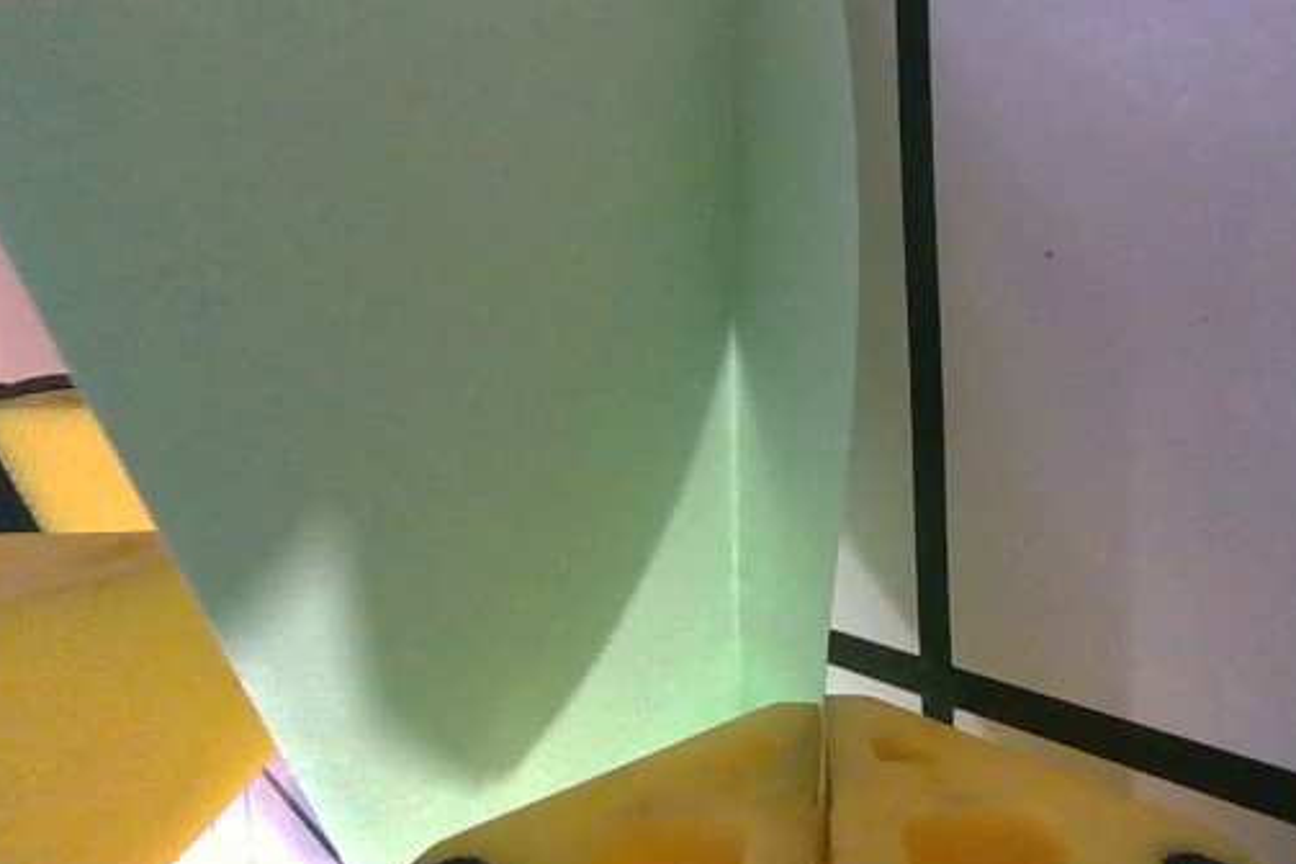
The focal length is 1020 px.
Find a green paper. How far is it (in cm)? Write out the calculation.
Position in the image: (428, 232)
Edges: (124, 457), (855, 258)
Apparent size = sqrt((855 - 124)^2 + (457 - 258)^2) = 758 px
Real size ≈ 6.2 cm
Distance = focal length * real size / apparent size = 1020 * 6.2 / 758 = 8.3 cm
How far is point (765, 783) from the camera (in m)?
0.07
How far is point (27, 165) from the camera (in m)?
0.06
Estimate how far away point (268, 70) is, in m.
0.07
